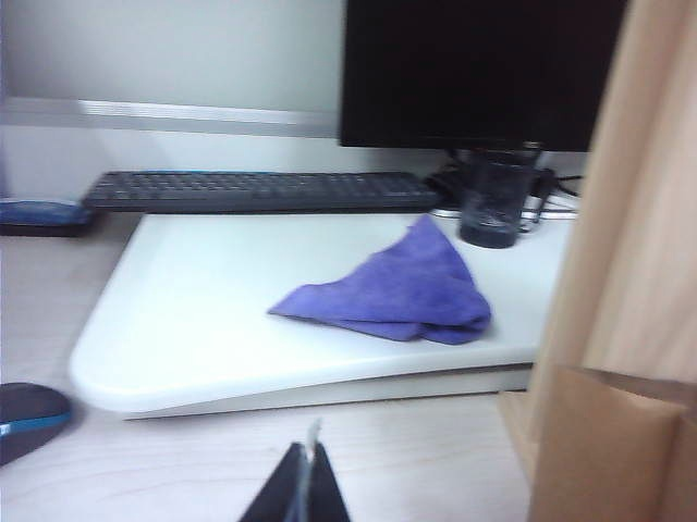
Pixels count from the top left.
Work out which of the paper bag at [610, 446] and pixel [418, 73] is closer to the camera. the paper bag at [610, 446]
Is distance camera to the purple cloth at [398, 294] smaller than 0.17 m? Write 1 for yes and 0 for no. 0
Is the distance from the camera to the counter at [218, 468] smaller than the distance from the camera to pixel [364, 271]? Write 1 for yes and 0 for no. 1
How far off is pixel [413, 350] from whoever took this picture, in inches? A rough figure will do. 14 in
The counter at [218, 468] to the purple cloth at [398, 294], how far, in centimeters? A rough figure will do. 17 cm
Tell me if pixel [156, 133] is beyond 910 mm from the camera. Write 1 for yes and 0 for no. 0
